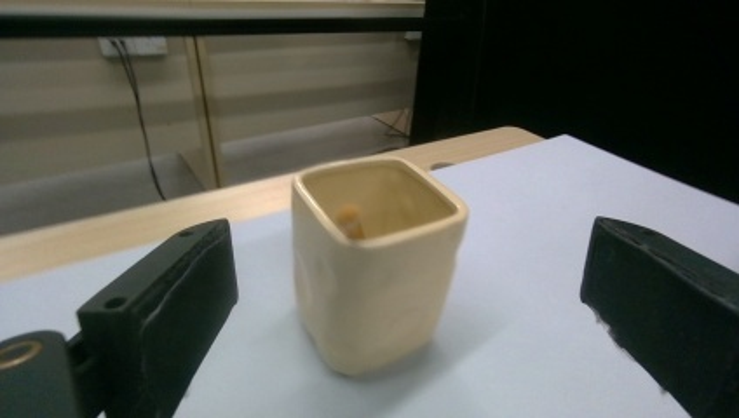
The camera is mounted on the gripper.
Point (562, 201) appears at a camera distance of 0.445 m.
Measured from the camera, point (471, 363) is 0.252 m away.
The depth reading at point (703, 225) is 0.424 m.
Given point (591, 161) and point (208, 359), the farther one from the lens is point (591, 161).
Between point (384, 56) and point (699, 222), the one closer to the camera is point (699, 222).
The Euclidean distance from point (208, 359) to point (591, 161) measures 0.553 m.
